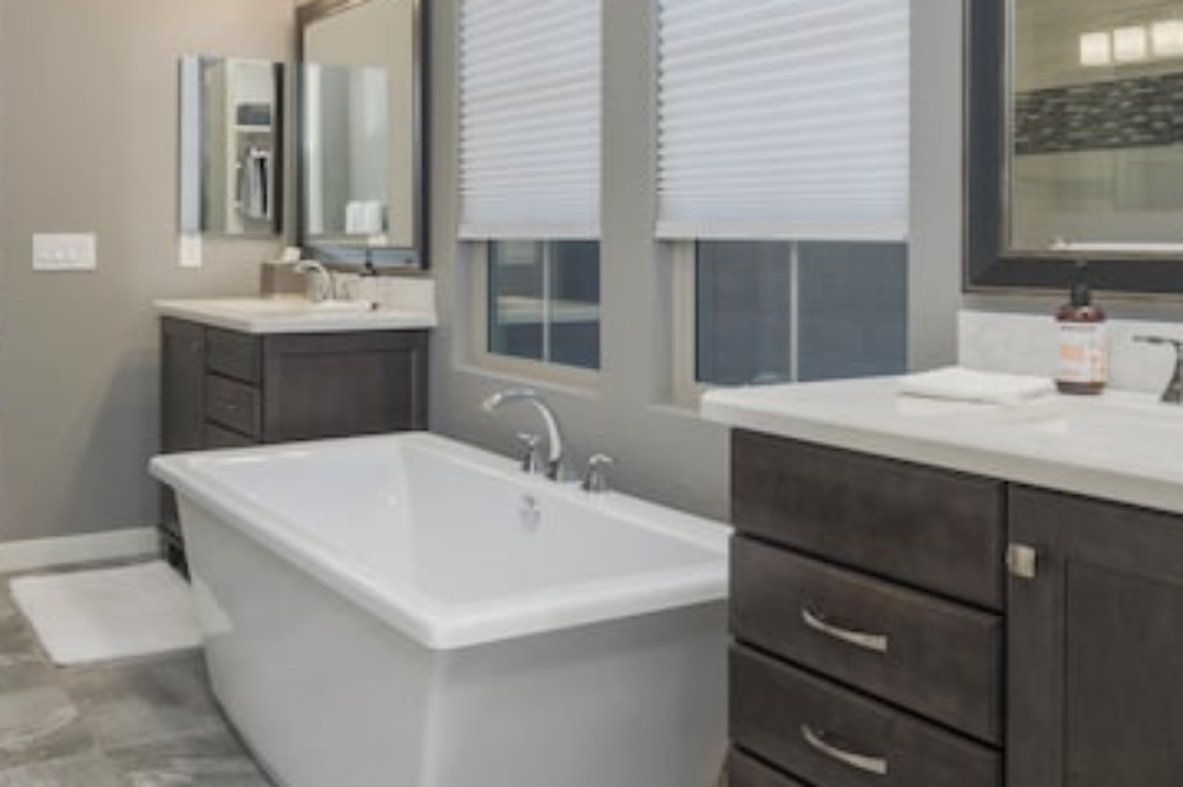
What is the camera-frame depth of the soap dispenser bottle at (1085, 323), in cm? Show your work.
Edge pixels: (1082, 265), (1081, 395)
Actual span across the view ~ 19.2 cm
Span in pixels = sqrt((1082 - 1081)**2 + (395 - 265)**2) = 130 px
Focal length ~ 1160 px
Depth = focal length * actual span / span in pixels = 1160 * 19.2 / 130 = 171.3 cm
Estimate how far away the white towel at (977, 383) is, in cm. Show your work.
Edge pixels: (901, 377), (1052, 394)
Actual span across the view ~ 22.3 cm
Span in pixels = sqrt((1052 - 901)**2 + (394 - 377)**2) = 152 px
Depth = focal length * actual span / span in pixels = 1160 * 22.3 / 152 = 170.2 cm
